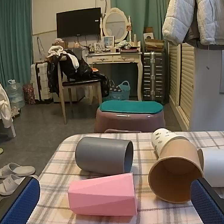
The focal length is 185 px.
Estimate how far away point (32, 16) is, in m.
2.548
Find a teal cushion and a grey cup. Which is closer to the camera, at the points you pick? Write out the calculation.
Teal cushion: pixel (131, 107), depth ~ 87.7 cm
Grey cup: pixel (104, 156), depth ~ 32.3 cm
Compare the depths: 32.3 < 87.7
Closer to the camera: grey cup
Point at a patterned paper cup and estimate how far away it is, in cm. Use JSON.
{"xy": [162, 140], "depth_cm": 35.6}
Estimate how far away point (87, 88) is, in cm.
272.4
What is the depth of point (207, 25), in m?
0.812
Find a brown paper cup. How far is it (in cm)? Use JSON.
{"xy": [175, 176], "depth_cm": 32.8}
